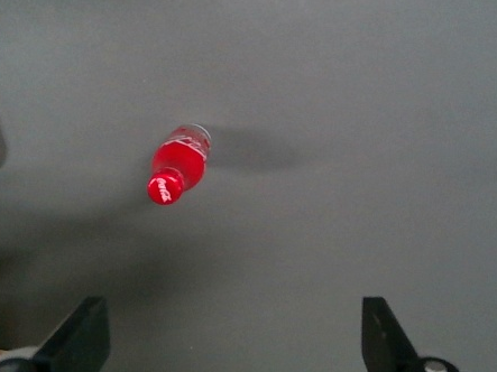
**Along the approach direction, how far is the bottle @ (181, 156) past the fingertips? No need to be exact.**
25 centimetres

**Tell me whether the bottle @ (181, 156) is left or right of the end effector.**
left

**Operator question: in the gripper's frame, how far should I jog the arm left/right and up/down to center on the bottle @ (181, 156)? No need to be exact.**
6 centimetres to the left, then 2 centimetres up

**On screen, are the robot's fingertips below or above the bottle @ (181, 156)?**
below

